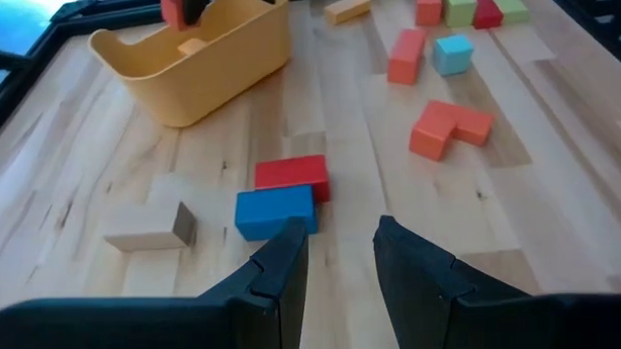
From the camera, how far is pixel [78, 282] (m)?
0.264 m
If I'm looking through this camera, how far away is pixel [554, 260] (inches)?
9.0 in
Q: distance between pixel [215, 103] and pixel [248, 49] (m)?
0.069 m
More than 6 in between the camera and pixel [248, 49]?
yes
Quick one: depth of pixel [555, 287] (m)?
0.218 m
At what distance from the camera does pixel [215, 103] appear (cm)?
36.1 cm
